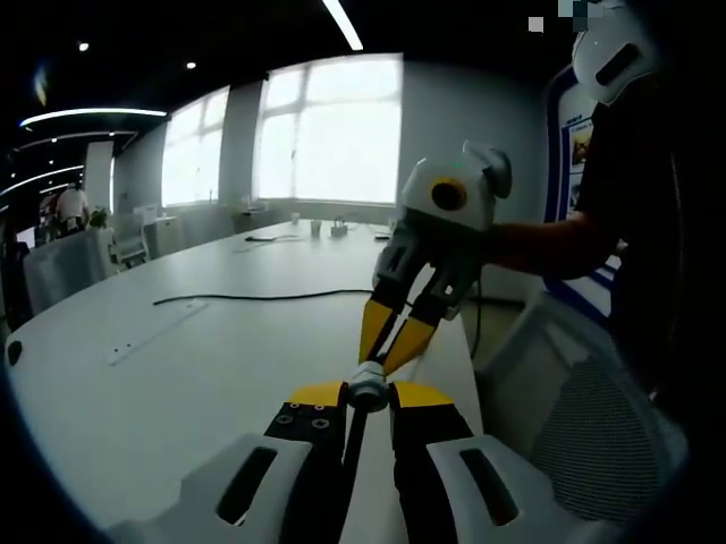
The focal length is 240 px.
Depth-wise, how much farther is point (524, 290) than the gland at (366, 387) (meters)? Just the number.
2.17
Please tell me the depth of point (268, 221) as seen from the camera. [meters] Just the number.
2.60
Is point (209, 113) or point (397, 364) the nearer one?
point (397, 364)
If you measured from the camera, would point (525, 298) or point (504, 133) be closer?
point (504, 133)
